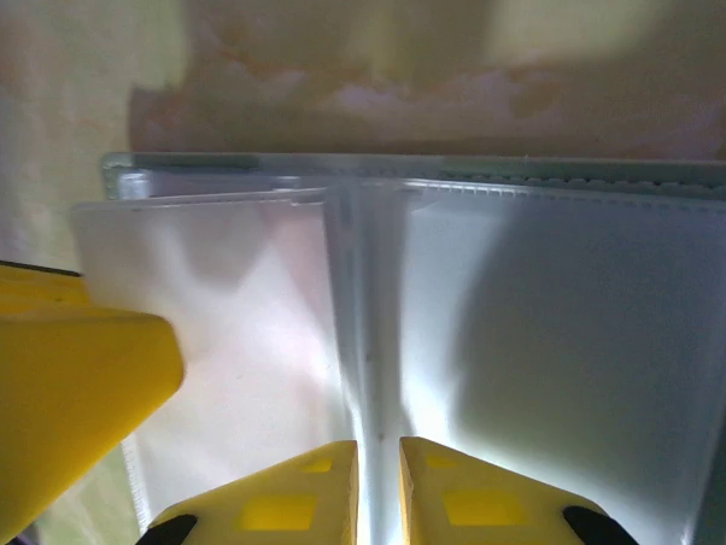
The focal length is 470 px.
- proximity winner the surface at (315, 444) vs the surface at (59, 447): The surface at (59, 447).
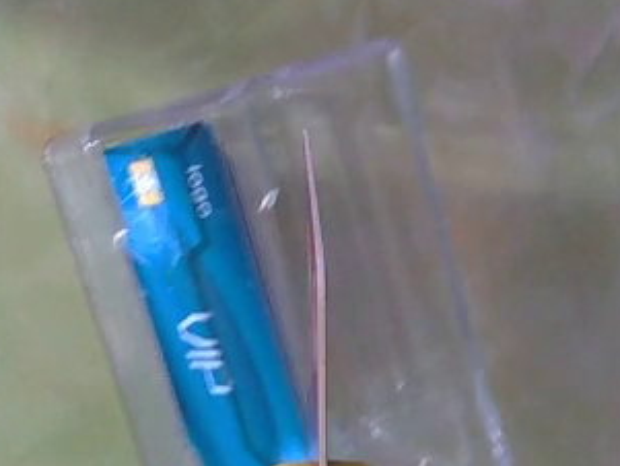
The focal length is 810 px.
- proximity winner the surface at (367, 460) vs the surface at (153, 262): The surface at (153, 262).
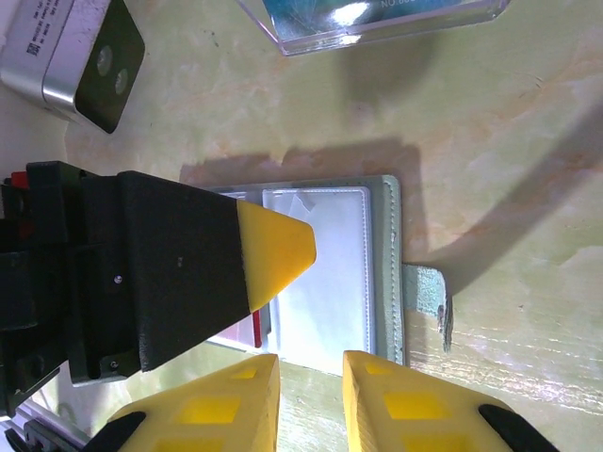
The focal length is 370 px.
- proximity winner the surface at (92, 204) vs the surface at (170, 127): The surface at (92, 204).
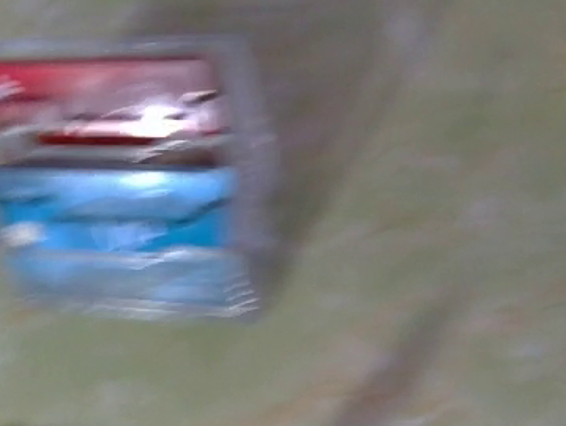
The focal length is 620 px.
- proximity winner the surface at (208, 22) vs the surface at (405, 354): The surface at (405, 354).
